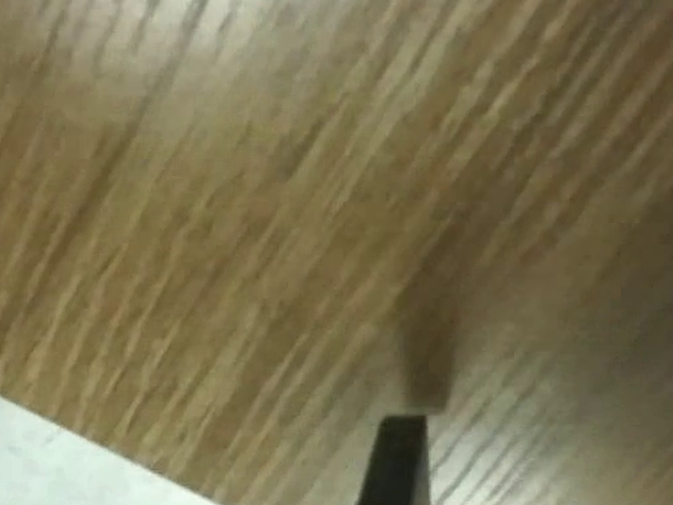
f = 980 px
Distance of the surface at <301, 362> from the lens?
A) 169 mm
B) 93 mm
A)

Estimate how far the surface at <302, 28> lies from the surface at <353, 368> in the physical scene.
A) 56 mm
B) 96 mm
A)

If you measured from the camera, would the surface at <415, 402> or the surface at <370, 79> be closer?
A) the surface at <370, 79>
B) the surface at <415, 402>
A)

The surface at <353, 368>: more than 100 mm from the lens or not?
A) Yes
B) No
A)

